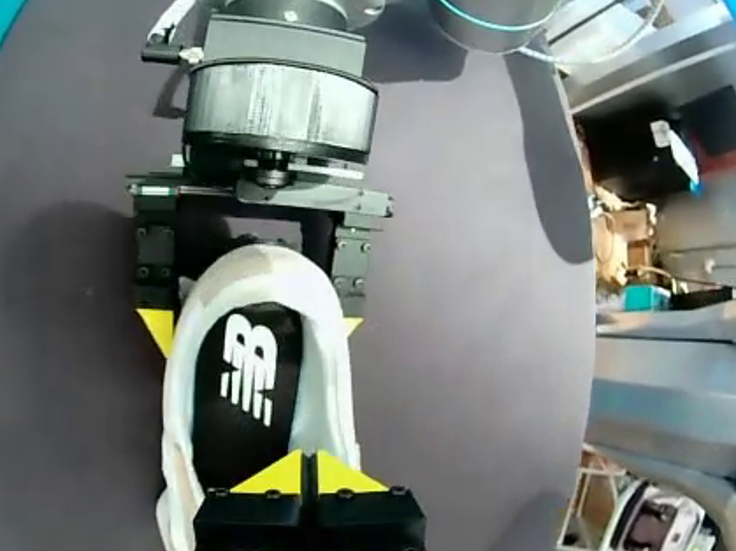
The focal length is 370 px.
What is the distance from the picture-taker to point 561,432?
0.350 metres

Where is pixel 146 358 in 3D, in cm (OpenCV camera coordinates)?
(-13.7, 5.1, 19.7)

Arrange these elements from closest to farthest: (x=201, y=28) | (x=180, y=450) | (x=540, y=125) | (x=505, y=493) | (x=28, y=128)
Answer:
(x=180, y=450) < (x=28, y=128) < (x=201, y=28) < (x=505, y=493) < (x=540, y=125)

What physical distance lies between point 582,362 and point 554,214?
168 millimetres

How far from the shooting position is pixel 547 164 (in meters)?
0.375

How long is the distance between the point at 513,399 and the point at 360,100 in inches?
11.91

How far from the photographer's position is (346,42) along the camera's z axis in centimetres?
13.9

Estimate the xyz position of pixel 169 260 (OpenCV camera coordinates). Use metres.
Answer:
(-0.099, -0.009, 0.168)

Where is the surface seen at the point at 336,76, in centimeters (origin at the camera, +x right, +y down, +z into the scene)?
(-0.7, -6.1, 10.1)

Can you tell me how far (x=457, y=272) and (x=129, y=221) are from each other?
24.8 cm

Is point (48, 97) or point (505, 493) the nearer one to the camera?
point (48, 97)

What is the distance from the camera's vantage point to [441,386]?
28.4 cm

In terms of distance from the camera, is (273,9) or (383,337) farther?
(383,337)

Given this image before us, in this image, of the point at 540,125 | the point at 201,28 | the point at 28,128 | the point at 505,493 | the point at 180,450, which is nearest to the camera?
the point at 180,450

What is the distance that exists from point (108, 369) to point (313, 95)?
20.3cm

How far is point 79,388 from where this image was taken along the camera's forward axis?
0.175m

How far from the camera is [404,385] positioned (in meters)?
0.270

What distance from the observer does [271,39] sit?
0.127 m

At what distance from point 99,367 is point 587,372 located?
47.6 centimetres

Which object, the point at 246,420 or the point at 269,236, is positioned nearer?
the point at 246,420

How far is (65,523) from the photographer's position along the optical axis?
150 mm

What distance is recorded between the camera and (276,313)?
0.198 meters

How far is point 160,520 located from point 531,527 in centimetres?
38.6
